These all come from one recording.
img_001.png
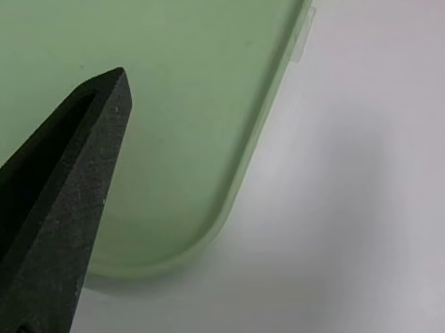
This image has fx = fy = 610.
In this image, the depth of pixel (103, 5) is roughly 25 cm.
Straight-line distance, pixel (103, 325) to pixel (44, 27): 12 cm.
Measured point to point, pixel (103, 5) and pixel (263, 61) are 7 cm apart.
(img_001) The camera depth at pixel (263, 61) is 25 cm.
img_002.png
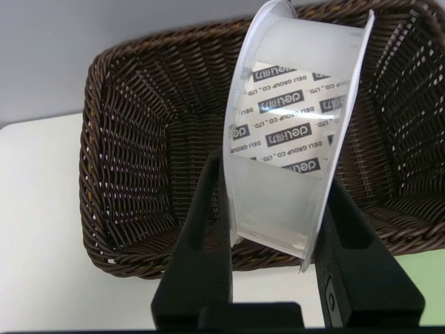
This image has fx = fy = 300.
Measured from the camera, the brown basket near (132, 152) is 29 cm away.
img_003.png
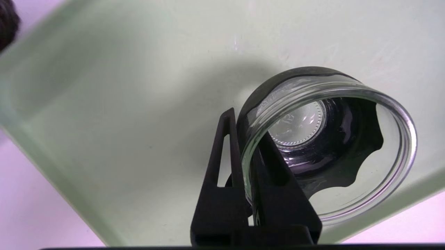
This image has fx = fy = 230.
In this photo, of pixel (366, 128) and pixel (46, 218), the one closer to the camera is pixel (366, 128).
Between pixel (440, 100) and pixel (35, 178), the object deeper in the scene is pixel (35, 178).
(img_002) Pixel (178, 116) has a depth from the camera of 35 cm.
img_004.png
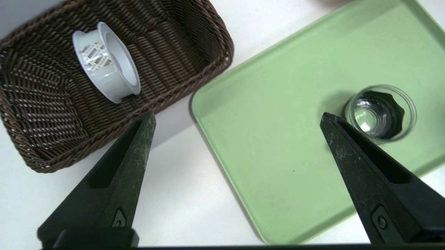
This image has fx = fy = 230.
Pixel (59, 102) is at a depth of 36 cm.
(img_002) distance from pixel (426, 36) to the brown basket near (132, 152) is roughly 27 cm
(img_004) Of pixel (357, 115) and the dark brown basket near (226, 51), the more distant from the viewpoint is pixel (357, 115).
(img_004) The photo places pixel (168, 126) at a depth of 37 cm.
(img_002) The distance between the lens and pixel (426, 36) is 22 cm.
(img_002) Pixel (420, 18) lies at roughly 22 cm from the camera.
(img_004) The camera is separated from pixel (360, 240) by 30 cm.
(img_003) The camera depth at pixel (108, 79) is 17 cm.
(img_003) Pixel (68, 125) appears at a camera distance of 18 cm.
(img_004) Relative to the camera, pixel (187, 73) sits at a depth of 37 cm.
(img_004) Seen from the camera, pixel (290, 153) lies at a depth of 33 cm.
